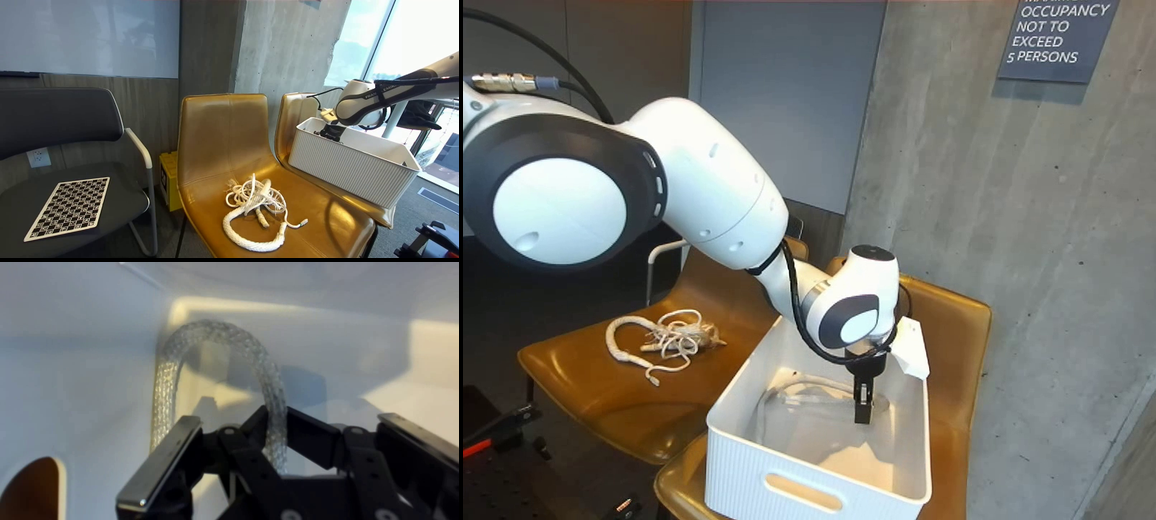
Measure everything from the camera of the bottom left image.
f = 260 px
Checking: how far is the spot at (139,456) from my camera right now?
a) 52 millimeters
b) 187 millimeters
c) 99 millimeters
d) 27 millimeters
b
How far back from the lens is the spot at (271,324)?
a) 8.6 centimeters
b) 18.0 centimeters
b
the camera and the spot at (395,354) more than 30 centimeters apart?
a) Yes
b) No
b
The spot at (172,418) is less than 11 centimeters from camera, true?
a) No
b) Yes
a
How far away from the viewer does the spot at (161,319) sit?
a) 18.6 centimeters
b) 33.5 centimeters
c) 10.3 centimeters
a
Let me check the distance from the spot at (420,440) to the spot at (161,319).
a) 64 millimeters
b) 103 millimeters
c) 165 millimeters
c
